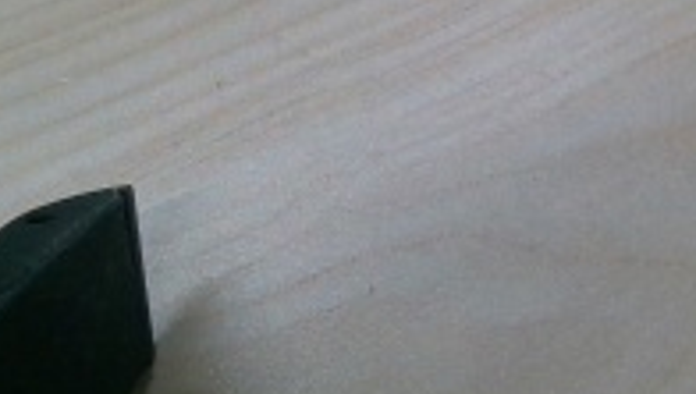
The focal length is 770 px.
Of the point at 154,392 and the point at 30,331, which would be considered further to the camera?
the point at 154,392

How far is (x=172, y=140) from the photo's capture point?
0.117 metres

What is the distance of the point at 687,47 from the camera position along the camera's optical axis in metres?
0.111

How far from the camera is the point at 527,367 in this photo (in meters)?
0.096

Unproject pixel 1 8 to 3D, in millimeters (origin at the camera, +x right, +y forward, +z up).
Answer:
(-55, 131, 30)

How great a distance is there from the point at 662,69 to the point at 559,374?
4.9 cm

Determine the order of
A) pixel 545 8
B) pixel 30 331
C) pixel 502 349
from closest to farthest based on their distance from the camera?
pixel 30 331 < pixel 502 349 < pixel 545 8

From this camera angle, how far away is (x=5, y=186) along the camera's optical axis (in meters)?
0.117

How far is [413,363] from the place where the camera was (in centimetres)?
9.8

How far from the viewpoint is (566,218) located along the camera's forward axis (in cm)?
10.3

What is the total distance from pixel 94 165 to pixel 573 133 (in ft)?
0.227

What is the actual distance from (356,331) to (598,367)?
1.22 inches

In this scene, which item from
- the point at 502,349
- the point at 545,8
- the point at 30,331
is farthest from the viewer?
the point at 545,8

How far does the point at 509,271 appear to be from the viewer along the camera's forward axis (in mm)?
101

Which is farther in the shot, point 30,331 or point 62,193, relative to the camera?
point 62,193

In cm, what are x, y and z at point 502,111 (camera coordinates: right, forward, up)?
(2.3, 11.1, 1.3)

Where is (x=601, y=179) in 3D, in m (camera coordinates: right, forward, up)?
(0.036, 0.105, 0.002)

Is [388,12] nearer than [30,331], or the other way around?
[30,331]

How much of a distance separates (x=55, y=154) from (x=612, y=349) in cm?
8.3

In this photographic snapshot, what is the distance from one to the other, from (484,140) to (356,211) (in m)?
0.021

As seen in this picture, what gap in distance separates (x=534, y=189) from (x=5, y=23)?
0.088 meters

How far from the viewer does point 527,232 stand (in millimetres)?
103

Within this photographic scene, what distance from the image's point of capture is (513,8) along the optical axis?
0.119 meters
